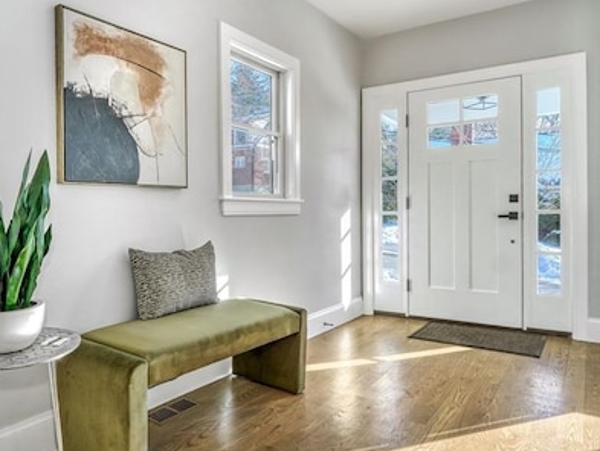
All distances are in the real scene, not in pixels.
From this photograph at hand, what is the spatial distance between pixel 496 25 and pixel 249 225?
2472mm

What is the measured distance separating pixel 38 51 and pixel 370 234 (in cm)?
297

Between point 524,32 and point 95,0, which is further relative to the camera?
point 524,32

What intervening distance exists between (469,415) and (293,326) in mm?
888

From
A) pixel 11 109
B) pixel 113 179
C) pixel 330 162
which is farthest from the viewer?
pixel 330 162

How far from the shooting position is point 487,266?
374cm

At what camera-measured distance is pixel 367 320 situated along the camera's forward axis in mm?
4082

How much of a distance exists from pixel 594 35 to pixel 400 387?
8.93 ft

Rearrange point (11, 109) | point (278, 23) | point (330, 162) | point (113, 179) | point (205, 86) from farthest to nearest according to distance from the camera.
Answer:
point (330, 162) → point (278, 23) → point (205, 86) → point (113, 179) → point (11, 109)

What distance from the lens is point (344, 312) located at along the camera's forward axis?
3974mm

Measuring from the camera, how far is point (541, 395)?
2490mm

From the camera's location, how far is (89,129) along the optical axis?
2.02m

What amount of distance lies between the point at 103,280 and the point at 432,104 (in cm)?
289

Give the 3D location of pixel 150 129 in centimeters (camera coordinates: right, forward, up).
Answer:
(-71, 228, 46)

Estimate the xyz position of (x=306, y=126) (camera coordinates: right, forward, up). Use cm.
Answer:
(4, 349, 72)

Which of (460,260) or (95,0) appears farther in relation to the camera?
(460,260)

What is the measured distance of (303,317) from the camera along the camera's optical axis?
2.51 meters

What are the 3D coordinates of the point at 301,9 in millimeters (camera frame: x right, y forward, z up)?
(11, 3440, 1563)

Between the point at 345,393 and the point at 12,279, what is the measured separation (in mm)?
1662

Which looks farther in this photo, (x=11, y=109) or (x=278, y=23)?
(x=278, y=23)

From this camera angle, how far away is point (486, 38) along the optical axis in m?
3.71

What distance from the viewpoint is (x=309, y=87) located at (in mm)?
3526

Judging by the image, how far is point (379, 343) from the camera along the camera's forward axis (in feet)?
11.2
